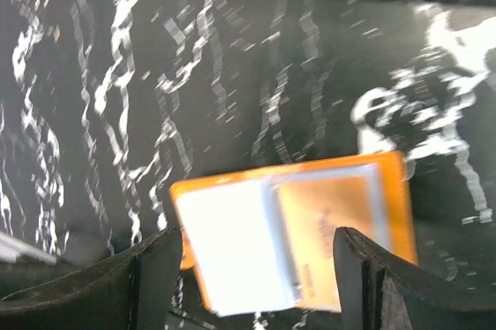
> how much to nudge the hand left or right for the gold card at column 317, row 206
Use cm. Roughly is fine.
It comes to 3 centimeters to the right.
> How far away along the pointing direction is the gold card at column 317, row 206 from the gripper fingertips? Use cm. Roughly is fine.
It's 4 centimeters.
